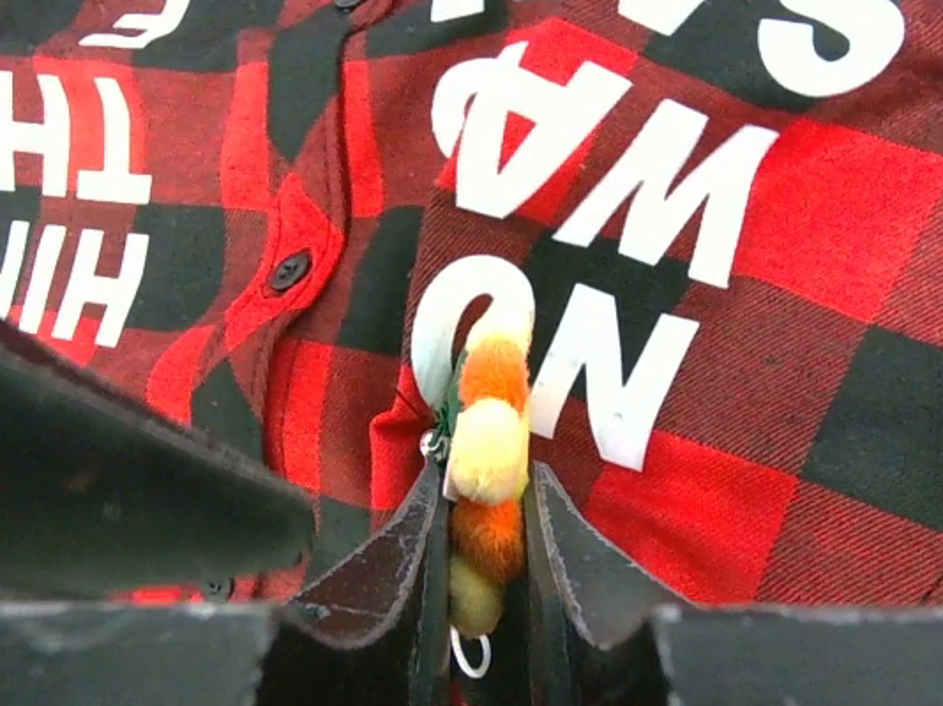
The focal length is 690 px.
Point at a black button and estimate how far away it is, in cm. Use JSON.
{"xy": [294, 269], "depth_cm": 17.8}
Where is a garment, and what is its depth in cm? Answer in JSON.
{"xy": [769, 187], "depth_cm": 14.3}
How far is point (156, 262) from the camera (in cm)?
19.3
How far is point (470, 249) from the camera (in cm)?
15.6
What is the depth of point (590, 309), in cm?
15.0
